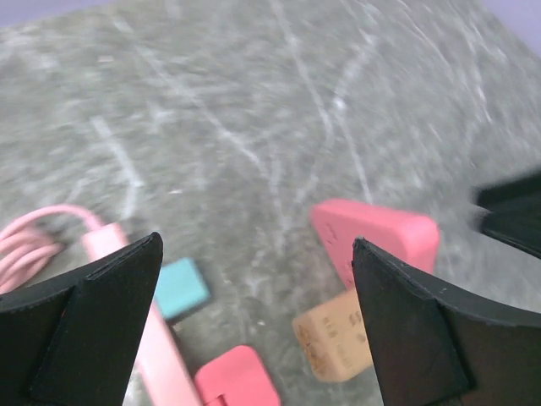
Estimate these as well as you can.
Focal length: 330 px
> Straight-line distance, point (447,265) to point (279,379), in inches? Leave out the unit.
8.5
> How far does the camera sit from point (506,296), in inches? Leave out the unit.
13.9
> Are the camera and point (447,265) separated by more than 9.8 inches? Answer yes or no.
yes
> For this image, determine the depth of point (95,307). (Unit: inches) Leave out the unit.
3.7
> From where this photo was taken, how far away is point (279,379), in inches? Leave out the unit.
11.4
